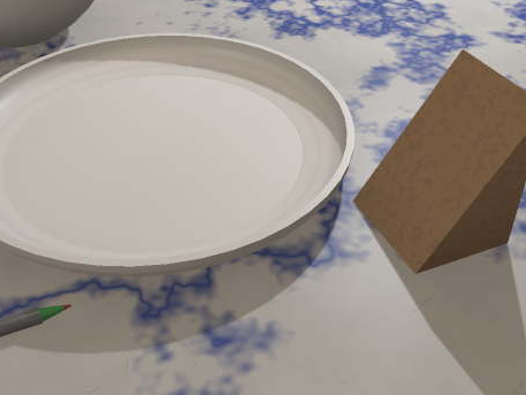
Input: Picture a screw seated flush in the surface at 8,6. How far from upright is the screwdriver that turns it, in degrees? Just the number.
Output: 76
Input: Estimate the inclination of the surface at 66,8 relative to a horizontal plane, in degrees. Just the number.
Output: 63
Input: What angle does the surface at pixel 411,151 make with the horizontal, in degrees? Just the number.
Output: 56
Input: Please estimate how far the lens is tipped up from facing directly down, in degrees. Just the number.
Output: 50
